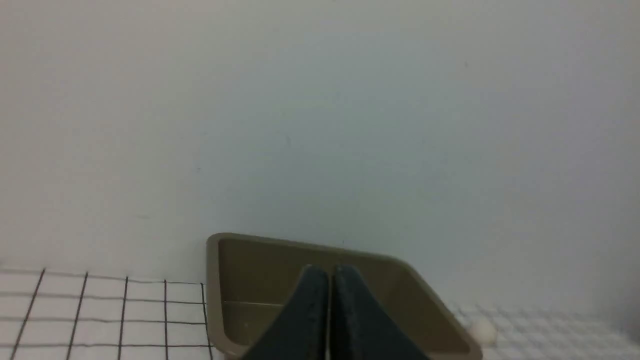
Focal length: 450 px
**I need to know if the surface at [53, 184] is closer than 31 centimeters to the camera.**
no

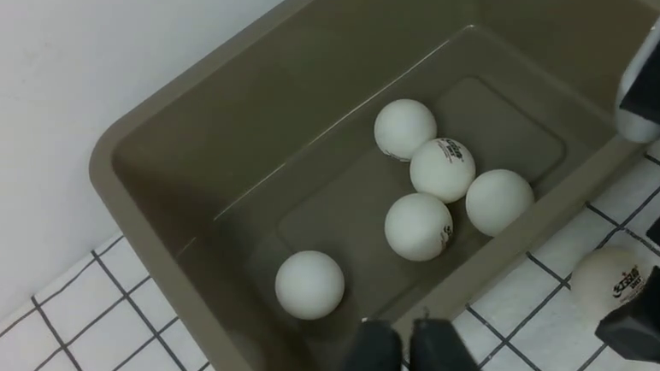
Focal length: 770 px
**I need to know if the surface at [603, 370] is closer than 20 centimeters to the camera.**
no

